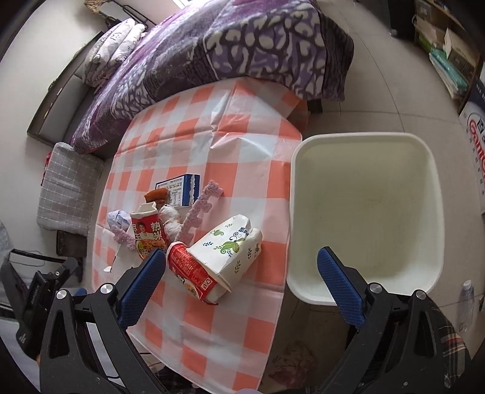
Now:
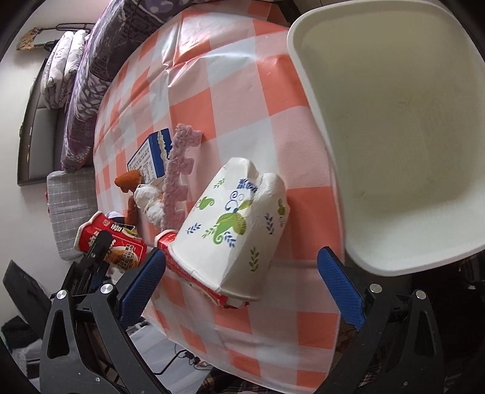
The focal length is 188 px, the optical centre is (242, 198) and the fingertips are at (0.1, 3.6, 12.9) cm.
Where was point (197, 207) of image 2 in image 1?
[211, 233]
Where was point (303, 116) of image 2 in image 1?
[283, 205]
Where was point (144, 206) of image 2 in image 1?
[165, 220]
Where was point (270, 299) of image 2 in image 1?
[232, 304]
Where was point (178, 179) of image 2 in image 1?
[198, 213]
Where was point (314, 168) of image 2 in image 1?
[279, 233]
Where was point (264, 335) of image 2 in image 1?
[219, 335]
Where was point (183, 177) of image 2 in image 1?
[201, 213]
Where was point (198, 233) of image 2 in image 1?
[210, 247]
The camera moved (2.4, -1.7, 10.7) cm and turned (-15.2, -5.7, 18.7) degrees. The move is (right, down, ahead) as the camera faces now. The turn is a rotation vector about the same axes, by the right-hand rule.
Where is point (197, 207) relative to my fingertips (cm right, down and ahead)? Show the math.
Same point in image 1: (211, 233)
Lens distortion: small
Without the rotation = (211, 233) rotated by (15.2, 5.7, -18.7) degrees = (235, 188)
Parallax in x = 235 - 197 = 38 px
Pixels from centre = 235 - 242 = -7 px
Depth = (focal length · move right - pixels from centre · move ahead) / parallax = (188 · 2.4 - (-7) · 10.7) / 38 = (451.2 - (-74.9)) / 38 = 526.1 / 38 = 13.8 cm
Right of the camera = (x - centre x) · depth / focal length = (197 - 242) · 13.8 / 188 = -3.3 cm
Down from the camera = (y - centre y) · depth / focal length = (207 - 198) · 13.8 / 188 = 0.7 cm
Offset = (right, down, depth) - fingertips = (-3.3, 0.7, 13.8) - (0.1, 3.6, 12.9) = (-3.4, -2.9, 0.9) cm
Between the fingers? no
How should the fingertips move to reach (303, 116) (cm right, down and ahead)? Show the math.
Same point in image 1: (283, 205)
Lens distortion: too large to triangulate
Estimated depth ≈ 11.5 cm
Right of the camera ≈ 4.2 cm
Down from the camera ≈ -5.6 cm
Offset = (right, down, depth) - fingertips = (4.2, -5.6, 11.5) - (0.1, 3.6, 12.9) = (4.1, -9.2, -1.4) cm
Between the fingers? no
